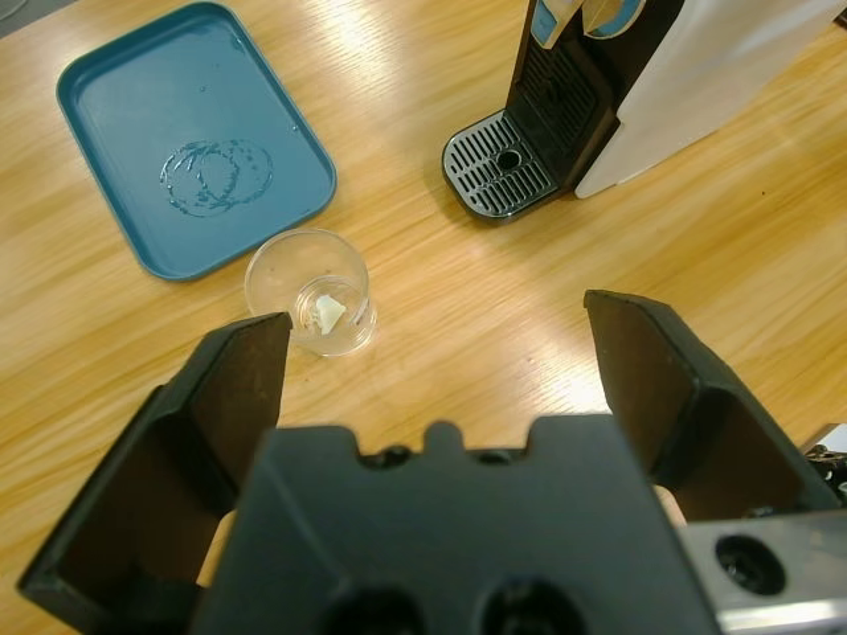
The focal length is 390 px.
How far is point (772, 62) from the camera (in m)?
0.265
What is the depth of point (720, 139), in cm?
36.5
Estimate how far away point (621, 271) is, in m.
0.337
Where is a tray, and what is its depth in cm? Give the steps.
Position in the image: (185, 139)
Edge pixels: (100, 188), (284, 89)
Span in the image = √((284 − 100)² + (188 − 89)²) = 209 px
Real span ≈ 17.3 cm
Distance = focal length × real span / span in the image = 390 × 17.3 / 209 = 32.3 cm
